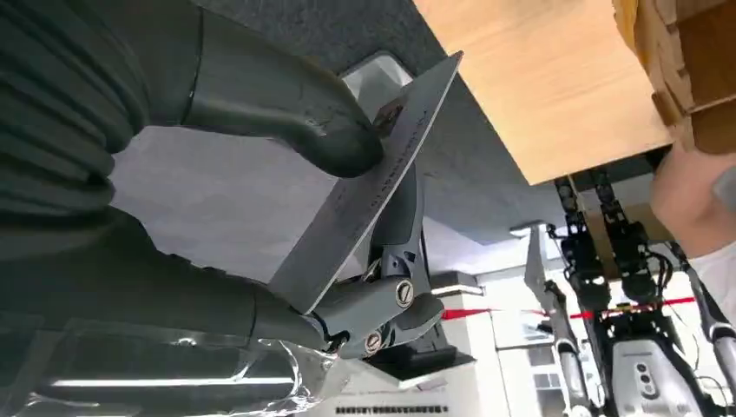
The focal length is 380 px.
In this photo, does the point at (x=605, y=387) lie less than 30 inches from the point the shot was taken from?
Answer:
No.
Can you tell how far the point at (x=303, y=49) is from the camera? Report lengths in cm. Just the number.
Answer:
128.1
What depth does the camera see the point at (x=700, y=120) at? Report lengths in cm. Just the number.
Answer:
20.7
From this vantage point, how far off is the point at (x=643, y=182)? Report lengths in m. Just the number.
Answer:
1.903
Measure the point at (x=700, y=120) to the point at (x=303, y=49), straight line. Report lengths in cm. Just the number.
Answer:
125.5
